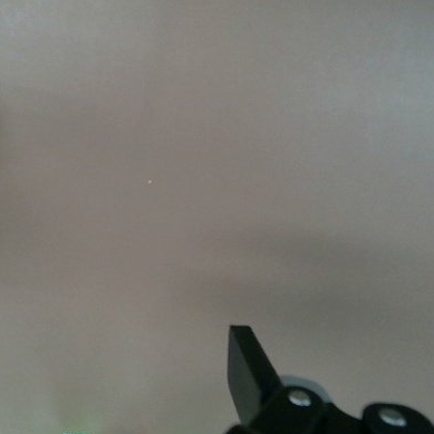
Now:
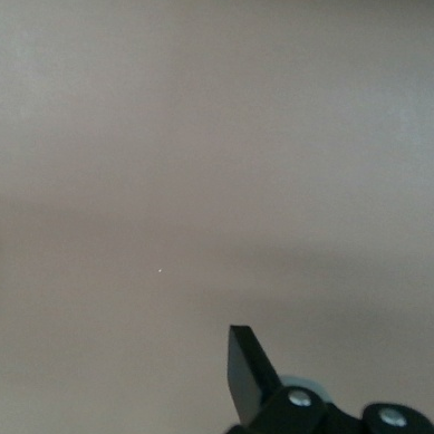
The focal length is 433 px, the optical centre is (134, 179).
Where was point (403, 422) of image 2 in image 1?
on the gripper
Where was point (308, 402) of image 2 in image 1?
on the gripper
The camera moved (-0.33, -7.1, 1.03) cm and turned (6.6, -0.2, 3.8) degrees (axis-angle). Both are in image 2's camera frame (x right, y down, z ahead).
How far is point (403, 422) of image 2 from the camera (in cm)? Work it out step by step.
Same point in image 1: it moves with the camera, so can't triangulate
Estimated depth ~ 9.4 cm
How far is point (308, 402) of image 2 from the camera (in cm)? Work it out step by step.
Same point in image 1: it moves with the camera, so can't triangulate
Estimated depth ~ 10.3 cm
